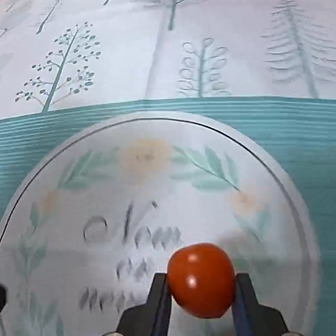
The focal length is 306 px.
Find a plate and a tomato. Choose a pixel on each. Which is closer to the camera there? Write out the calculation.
Plate: pixel (40, 184), depth ≈ 18.8 cm
Tomato: pixel (202, 280), depth ≈ 10.2 cm
Comparison: 10.2 < 18.8
Closer to the camera: tomato
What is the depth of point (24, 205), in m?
0.182
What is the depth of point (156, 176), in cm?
17.9
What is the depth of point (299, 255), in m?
0.152
